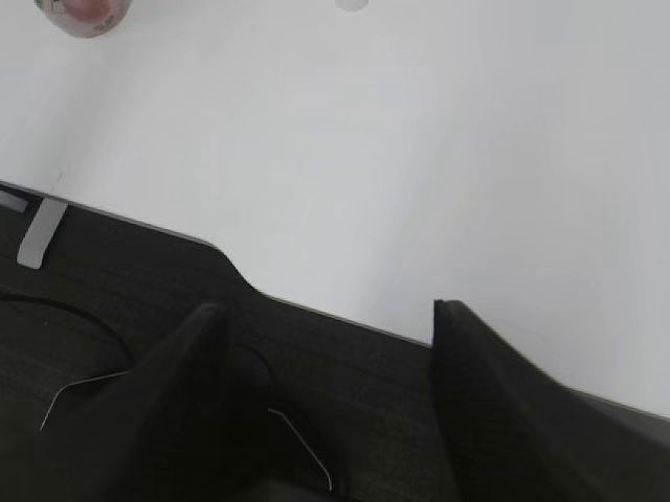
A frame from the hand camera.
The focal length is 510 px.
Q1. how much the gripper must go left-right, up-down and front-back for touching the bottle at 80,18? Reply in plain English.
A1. 19 cm to the left, 6 cm up and 34 cm forward in the gripper frame.

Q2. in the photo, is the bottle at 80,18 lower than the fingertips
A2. No.

